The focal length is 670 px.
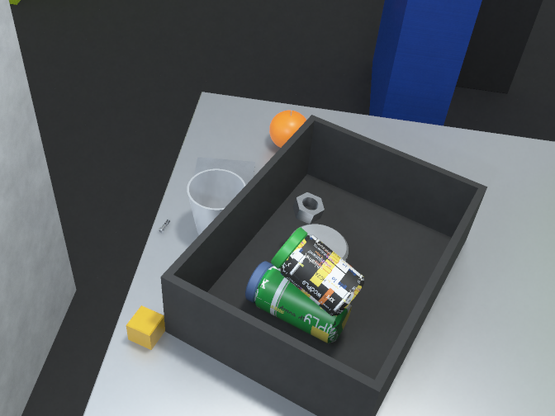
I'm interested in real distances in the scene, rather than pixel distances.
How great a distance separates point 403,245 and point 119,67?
1.838 m

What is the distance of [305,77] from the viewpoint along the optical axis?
2647 mm

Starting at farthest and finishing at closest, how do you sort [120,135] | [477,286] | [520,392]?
[120,135] > [477,286] > [520,392]

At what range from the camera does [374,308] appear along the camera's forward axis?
3.196ft

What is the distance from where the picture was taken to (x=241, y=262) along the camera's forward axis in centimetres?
101.7

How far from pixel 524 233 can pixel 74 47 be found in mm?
2091

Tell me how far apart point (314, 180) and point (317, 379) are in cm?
43.7

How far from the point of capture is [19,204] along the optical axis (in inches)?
55.79

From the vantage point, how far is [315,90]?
259.0 cm

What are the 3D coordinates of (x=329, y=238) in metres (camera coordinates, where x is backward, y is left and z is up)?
(-0.957, -0.074, -0.043)

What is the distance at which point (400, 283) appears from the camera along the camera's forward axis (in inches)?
39.75

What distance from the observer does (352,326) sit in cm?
94.9

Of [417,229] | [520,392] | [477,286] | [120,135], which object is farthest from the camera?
[120,135]

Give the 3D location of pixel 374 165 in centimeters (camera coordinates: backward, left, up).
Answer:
(-107.5, -15.5, 6.8)

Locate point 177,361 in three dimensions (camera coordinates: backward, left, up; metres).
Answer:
(-0.896, 0.133, -0.203)

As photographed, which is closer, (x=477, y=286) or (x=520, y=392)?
(x=520, y=392)

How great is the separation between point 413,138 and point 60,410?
1.042 m

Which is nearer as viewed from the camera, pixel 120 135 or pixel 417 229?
pixel 417 229

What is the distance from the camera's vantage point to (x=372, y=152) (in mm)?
1061

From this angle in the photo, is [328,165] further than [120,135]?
No

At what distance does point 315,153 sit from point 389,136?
0.203 metres

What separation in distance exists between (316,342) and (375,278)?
0.493ft

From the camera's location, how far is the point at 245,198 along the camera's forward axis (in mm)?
957
